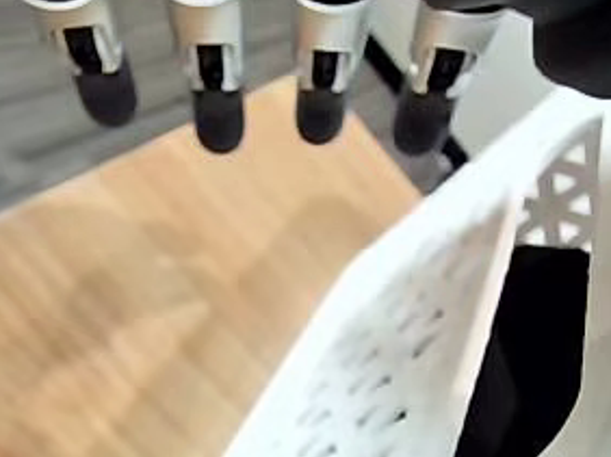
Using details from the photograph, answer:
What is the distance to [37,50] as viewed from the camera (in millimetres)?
813

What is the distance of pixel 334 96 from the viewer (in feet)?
0.45

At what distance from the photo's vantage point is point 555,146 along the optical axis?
7.74 inches

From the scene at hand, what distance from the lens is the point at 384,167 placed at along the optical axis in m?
0.40

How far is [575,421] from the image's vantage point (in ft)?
0.28

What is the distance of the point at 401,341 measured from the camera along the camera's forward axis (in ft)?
0.58

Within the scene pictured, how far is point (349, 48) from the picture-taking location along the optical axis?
131mm

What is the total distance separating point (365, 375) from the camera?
0.18 meters

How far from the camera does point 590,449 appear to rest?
76 mm
